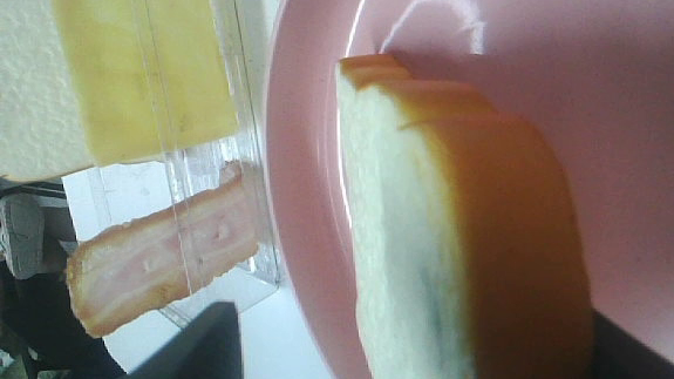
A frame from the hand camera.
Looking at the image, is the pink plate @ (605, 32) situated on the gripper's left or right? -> Right, judging by the image.
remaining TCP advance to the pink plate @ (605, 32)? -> I'd say 46 mm.
